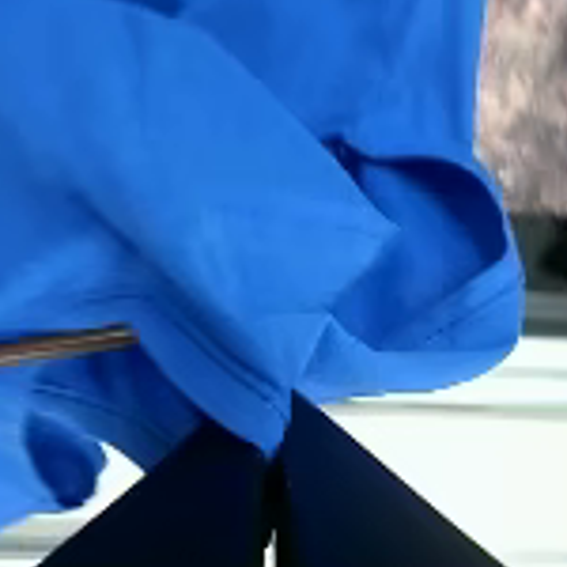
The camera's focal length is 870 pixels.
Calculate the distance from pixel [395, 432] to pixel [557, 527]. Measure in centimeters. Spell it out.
Eleven centimetres.
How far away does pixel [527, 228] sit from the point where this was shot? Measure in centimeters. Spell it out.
Forty-two centimetres.
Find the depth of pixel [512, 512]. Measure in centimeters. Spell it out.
Forty-seven centimetres.
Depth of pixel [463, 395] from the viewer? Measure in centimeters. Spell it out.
Forty-four centimetres.
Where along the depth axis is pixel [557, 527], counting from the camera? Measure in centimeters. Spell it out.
Forty-seven centimetres.
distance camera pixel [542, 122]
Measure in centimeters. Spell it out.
Forty-one centimetres.
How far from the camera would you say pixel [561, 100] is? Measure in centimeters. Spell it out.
Forty-one centimetres.
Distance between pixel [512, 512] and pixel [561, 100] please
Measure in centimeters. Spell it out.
Twenty-two centimetres.
